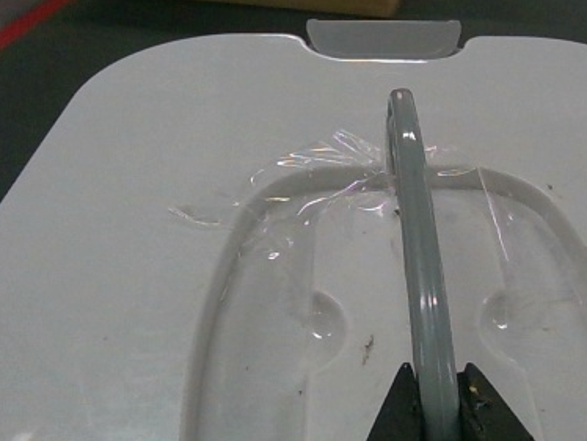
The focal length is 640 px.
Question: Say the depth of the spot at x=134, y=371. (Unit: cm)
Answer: Maybe 14.4 cm.

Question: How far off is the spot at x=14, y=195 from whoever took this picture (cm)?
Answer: 19.8 cm or so.

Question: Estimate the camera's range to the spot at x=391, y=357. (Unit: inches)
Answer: Roughly 5.5 in.

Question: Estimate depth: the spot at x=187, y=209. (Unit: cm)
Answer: About 18.4 cm from the camera.

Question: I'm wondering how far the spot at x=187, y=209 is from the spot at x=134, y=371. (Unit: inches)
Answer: Around 2.1 in, point to point.

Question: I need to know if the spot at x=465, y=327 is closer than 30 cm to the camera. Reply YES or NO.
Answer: YES

